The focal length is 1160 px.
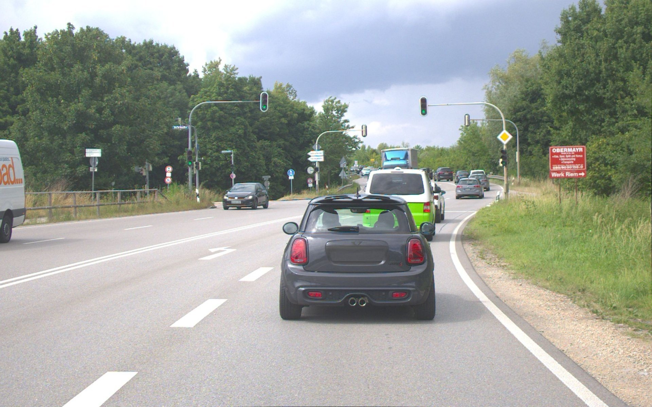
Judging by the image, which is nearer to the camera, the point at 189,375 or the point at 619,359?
the point at 189,375

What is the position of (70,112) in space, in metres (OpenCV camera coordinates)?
(-13.81, -4.74, 63.48)

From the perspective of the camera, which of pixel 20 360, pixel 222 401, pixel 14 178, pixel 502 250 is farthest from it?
pixel 14 178

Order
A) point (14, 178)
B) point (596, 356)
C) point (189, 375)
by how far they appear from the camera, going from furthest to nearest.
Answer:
1. point (14, 178)
2. point (596, 356)
3. point (189, 375)

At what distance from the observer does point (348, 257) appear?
12.3 meters

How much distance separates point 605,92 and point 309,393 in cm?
4906

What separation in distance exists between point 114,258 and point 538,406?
55.5 ft

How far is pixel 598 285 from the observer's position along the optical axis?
17876mm

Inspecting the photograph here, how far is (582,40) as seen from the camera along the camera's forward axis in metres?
56.9

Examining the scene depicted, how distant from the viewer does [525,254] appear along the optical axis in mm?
25020

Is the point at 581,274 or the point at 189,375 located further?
the point at 581,274

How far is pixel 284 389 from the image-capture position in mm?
8821

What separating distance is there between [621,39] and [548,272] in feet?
123

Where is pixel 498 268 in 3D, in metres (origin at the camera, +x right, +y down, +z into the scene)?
(3.23, 1.26, 21.46)

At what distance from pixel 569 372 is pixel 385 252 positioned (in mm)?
3199

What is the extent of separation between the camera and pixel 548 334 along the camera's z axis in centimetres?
1226

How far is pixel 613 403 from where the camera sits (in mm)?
8214

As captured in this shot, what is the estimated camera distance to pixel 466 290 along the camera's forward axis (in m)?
16.9

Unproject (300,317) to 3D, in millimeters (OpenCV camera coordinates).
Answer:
(-251, 1265, 12538)

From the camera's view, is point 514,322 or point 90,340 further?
point 514,322

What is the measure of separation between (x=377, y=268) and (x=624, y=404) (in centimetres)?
441

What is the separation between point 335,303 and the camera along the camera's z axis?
1224cm

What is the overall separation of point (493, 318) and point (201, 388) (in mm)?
5525
